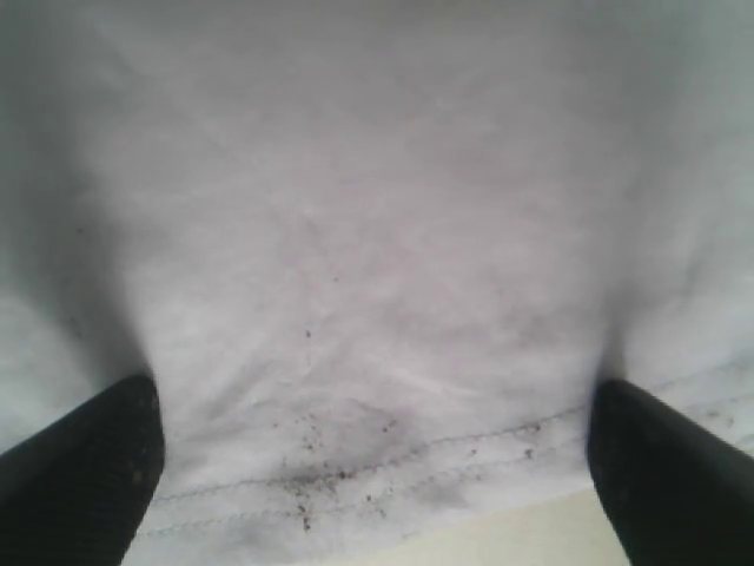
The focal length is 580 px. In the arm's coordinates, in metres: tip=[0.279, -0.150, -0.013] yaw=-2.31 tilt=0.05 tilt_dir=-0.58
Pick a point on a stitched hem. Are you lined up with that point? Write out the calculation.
Stitched hem: pixel (389, 466)
Going straight down, the gripper lands at: (372, 414)
Gap right in the image ≈ 0.004 m
Gap up in the image ≈ -0.011 m
Image right, in the arm's axes = (cos(yaw), sin(yaw)) = (cos(-2.31), sin(-2.31)) = (-0.674, -0.739)
Image up, in the arm's axes = (-sin(yaw), cos(yaw)) = (0.739, -0.674)
Move = gap right × image right + gap up × image up = 0.004 × (-0.674, -0.739) + (-0.011) × (0.739, -0.674) = (-0.011, 0.004) m
Target = tip + move = (0.279, -0.150) + (-0.011, 0.004) = (0.268, -0.146) m
Length of the move = √((-0.011)² + 0.004²) = 0.012 m
Lined up (within 0.02 m)? 0.012 < 0.02, so yes
